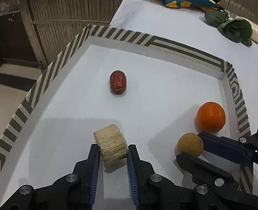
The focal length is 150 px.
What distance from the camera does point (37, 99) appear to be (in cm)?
13.7

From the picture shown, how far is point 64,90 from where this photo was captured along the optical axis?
17.1 centimetres

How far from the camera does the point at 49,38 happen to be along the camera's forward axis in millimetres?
859

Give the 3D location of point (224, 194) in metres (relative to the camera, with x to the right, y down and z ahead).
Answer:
(0.063, 0.055, 0.071)

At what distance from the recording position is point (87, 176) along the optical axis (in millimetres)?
80

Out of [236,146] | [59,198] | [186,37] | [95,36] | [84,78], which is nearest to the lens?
[59,198]

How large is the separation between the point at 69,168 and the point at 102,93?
9.1 centimetres

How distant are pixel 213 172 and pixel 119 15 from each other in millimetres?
393

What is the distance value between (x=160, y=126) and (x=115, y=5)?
698 mm

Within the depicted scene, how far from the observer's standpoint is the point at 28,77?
1.204 metres

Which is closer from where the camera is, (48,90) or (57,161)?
(57,161)

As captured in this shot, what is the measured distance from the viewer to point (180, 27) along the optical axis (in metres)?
0.305

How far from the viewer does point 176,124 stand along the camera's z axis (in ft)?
0.524

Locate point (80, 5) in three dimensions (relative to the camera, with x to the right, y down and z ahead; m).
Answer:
(-0.235, -0.526, 0.647)

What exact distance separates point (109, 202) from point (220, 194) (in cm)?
8.8

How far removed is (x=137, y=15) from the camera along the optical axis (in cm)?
31.8

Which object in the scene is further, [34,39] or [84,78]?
[34,39]
